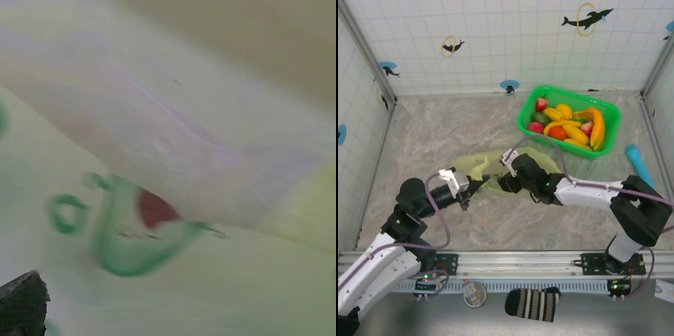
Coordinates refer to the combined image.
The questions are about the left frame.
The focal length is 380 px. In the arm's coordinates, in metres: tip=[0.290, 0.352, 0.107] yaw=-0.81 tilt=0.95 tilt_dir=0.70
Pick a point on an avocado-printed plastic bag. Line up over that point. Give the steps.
Avocado-printed plastic bag: at (150, 213)
Where the gripper would land: (211, 324)
Error right in the image ≈ -0.034 m
Error up in the image ≈ 0.056 m
Image right, in the arm's axes = (cos(yaw), sin(yaw)) = (cos(-0.81), sin(-0.81)) = (0.689, -0.724)
Image up, in the arm's axes = (-sin(yaw), cos(yaw)) = (0.724, 0.689)
Move = error right × image right + error up × image up = -0.034 × (0.689, -0.724) + 0.056 × (0.724, 0.689) = (0.017, 0.063) m
New position = tip + move = (0.290, 0.352) + (0.017, 0.063) = (0.307, 0.415) m
Length of the move = √(0.017² + 0.063²) = 0.065 m
Lined up before moving (within 0.02 m)? 0.065 ≥ 0.02, so no
